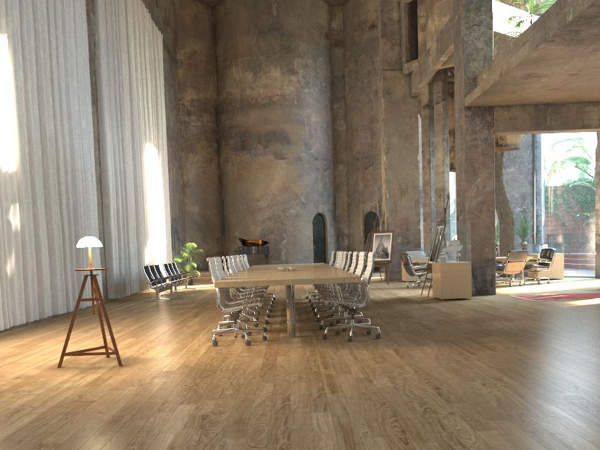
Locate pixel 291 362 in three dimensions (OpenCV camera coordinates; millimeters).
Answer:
(-80, 1316, 5998)

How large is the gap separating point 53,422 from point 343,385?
2132 mm

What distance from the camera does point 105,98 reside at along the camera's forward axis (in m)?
15.3

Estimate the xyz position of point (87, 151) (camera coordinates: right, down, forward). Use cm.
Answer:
(-447, -152, 1367)

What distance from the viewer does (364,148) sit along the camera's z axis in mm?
27572

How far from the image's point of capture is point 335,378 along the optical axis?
17.0 feet

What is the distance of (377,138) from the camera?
27.2m

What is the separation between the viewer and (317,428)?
372 cm

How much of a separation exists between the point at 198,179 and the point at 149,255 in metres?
8.79

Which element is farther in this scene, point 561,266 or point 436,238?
point 436,238

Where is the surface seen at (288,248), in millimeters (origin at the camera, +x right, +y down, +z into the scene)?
(-497, 976, 26555)

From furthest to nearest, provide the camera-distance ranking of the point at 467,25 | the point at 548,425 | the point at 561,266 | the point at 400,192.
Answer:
the point at 400,192, the point at 561,266, the point at 467,25, the point at 548,425

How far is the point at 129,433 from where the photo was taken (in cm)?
374

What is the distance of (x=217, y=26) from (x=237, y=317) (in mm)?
23058

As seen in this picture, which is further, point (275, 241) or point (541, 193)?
point (541, 193)

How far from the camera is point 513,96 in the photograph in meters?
12.5

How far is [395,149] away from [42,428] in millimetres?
17338

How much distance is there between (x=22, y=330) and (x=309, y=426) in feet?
23.9

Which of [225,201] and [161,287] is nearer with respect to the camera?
[161,287]

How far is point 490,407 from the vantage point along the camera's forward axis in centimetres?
407

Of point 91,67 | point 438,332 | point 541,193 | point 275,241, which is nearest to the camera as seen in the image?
point 438,332

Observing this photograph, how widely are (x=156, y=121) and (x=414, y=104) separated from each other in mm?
8219

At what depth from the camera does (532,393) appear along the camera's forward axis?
4.43m
